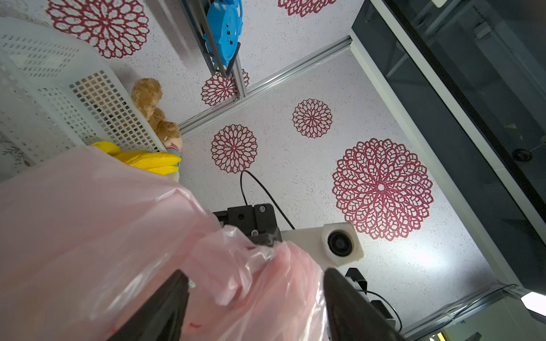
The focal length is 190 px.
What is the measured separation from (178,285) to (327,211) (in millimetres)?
756

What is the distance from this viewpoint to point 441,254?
27.53 inches

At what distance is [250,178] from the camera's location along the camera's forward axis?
0.809 m

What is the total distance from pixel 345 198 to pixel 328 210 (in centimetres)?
8.3

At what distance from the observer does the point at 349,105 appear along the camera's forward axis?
82.2 cm

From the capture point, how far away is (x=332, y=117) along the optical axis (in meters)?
0.820

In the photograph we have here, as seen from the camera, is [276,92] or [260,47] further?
[276,92]

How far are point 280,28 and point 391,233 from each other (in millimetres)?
796

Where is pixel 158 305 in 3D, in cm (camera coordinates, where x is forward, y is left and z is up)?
(6.7, 3.5, -4.5)

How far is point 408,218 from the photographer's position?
2.368 ft

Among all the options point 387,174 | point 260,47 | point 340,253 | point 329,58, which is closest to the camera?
point 340,253

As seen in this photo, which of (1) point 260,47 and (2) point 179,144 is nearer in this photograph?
(1) point 260,47

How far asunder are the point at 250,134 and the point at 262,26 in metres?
0.373

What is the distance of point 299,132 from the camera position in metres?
0.822

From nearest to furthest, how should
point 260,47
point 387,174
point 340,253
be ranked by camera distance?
point 340,253, point 260,47, point 387,174

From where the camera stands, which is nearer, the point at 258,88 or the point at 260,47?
the point at 260,47

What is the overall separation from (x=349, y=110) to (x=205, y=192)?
70.3cm

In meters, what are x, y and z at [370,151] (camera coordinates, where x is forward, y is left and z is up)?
(0.782, -0.457, 0.066)

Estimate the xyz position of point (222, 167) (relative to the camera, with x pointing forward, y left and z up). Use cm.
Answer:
(82.6, 16.2, 0.6)

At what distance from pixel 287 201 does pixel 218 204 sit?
0.288 m

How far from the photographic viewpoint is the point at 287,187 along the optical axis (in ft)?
2.597

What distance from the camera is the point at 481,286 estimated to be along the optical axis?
0.677 metres

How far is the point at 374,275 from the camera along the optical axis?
695mm
